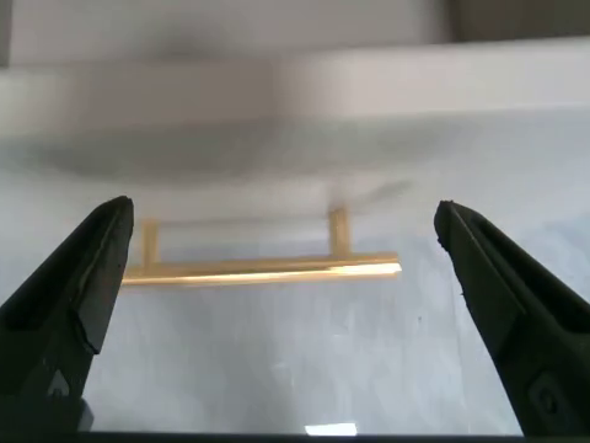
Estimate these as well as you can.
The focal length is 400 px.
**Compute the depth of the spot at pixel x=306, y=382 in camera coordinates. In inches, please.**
10.0 in

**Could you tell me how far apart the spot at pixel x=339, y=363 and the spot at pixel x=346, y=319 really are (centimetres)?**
2.8 cm

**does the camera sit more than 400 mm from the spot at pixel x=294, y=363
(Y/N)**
N

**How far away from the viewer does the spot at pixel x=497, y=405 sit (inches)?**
10.4 in

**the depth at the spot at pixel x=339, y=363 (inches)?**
10.2 in

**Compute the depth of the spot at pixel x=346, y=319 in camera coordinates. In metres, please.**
0.262 m

